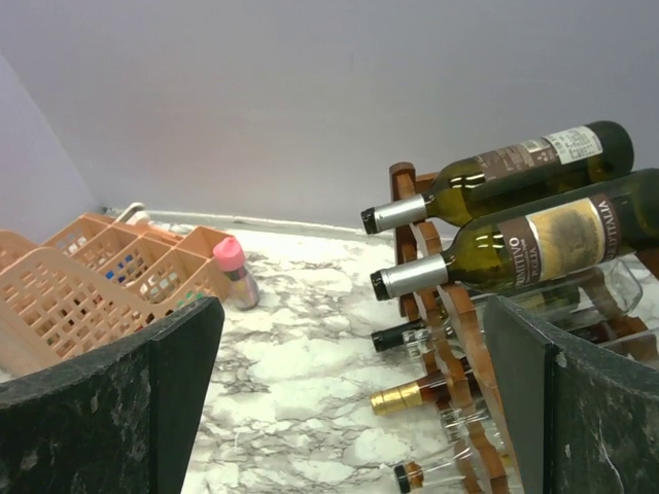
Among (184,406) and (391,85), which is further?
(391,85)

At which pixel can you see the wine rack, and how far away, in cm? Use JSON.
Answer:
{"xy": [456, 310], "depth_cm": 36.7}

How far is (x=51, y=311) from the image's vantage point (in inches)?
21.03

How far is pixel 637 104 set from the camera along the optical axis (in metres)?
0.559

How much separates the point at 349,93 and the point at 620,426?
2.202 feet

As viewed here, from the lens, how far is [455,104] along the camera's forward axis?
2.103 ft

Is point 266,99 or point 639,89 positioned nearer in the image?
point 639,89

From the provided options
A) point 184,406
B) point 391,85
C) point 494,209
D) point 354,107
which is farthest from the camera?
point 354,107

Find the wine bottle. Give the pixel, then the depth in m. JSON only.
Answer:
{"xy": [549, 240], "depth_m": 0.368}

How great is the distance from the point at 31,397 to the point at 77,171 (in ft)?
3.563

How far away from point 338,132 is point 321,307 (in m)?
0.288

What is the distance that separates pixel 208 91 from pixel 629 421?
0.794m

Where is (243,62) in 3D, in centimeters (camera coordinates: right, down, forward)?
(-13.1, -28.6, 70.4)

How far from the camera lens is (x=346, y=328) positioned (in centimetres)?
69.5

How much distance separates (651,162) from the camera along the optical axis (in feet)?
1.991

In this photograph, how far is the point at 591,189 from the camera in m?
0.386

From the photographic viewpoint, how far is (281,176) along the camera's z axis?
0.844m

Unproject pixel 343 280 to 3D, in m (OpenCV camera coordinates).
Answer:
(0.026, 0.058, 0.773)

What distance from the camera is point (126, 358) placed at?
9.6cm
